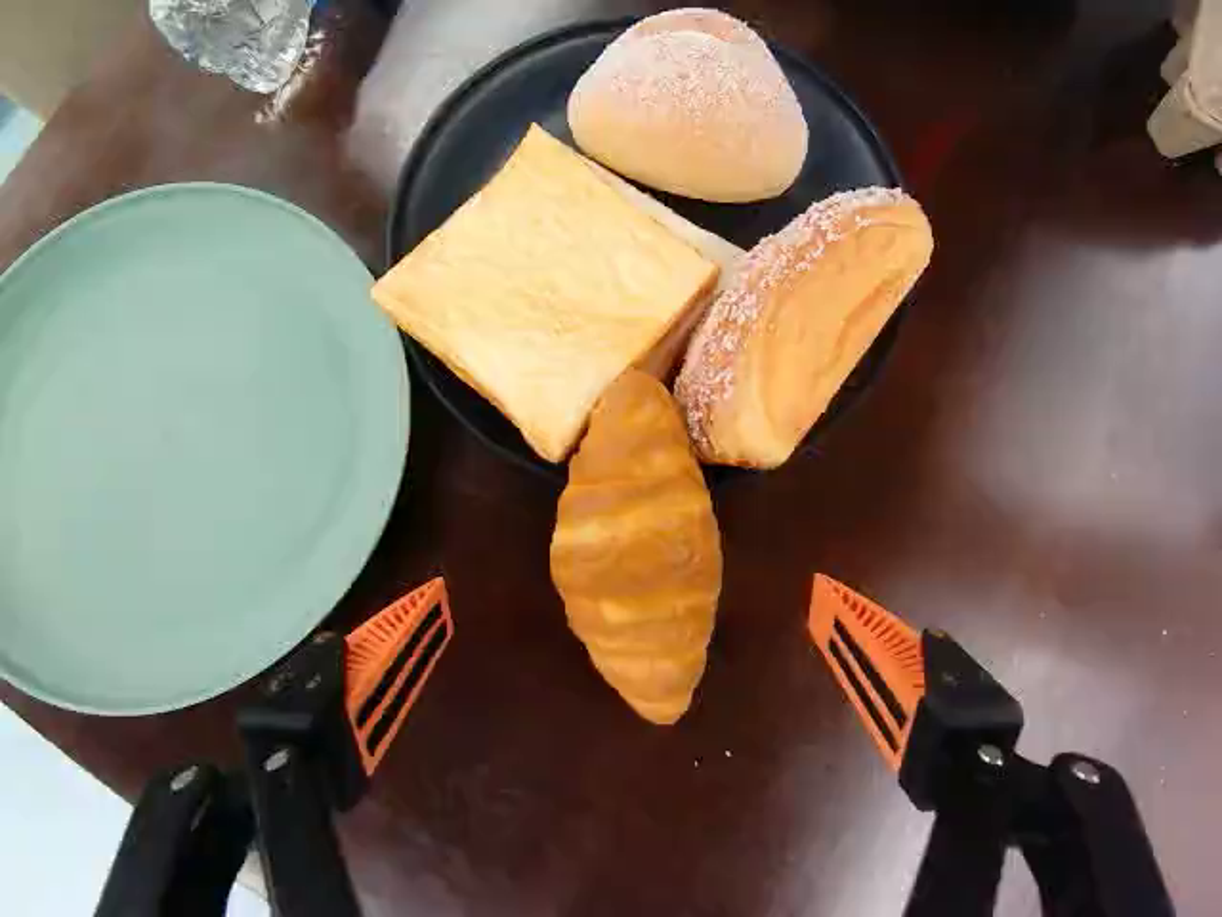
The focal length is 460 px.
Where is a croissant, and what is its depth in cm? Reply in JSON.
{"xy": [640, 562], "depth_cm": 16.3}
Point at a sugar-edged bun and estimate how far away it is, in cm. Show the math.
Position in the image: (812, 325)
Edges: (697, 454), (886, 188)
Size in pixels = sqrt((886 - 697)**2 + (454 - 188)**2) = 326 px
Physical size ~ 13.2 cm
Depth = focal length * physical size / size in pixels = 460 * 13.2 / 326 = 18.6 cm
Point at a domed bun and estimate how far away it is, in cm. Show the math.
Position in the image: (688, 106)
Edges: (586, 72), (808, 135)
Size in pixels = sqrt((808 - 586)**2 + (135 - 72)**2) = 231 px
Physical size ~ 10.6 cm
Depth = focal length * physical size / size in pixels = 460 * 10.6 / 231 = 21.1 cm
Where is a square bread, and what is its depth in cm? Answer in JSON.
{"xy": [537, 287], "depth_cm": 19.7}
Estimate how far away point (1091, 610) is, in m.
0.214
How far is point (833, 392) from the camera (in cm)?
17.9
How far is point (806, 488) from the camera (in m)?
0.223
